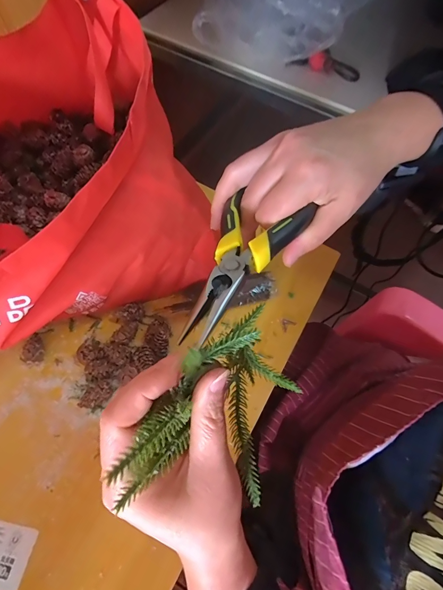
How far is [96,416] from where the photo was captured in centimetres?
34.9

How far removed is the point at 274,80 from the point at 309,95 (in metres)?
0.074

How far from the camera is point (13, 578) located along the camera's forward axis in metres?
0.291

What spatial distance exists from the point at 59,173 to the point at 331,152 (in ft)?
1.185

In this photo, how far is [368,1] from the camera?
0.481m

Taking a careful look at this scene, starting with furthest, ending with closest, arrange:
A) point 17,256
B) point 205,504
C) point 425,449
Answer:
1. point 17,256
2. point 425,449
3. point 205,504

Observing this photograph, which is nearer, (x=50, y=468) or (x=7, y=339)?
(x=7, y=339)

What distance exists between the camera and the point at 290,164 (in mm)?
201

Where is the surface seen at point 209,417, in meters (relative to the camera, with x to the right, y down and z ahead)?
(-0.006, 0.062, 0.164)

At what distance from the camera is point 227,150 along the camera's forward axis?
2.734ft

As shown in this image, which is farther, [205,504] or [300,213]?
[300,213]

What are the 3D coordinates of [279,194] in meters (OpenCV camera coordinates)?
(0.036, -0.063, 0.202)

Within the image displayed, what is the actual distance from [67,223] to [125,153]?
87 millimetres

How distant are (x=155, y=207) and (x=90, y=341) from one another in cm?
17.5

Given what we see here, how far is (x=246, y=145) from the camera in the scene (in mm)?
772

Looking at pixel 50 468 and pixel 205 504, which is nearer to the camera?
pixel 205 504

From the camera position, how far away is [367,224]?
0.640 metres

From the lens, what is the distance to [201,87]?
0.681 metres

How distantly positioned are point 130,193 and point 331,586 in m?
0.363

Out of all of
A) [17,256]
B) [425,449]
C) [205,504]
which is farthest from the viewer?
[17,256]

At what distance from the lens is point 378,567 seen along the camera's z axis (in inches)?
7.07

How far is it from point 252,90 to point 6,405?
61.4 cm

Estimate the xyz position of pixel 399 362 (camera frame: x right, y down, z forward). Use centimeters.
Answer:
(25.0, 9.5, 45.3)
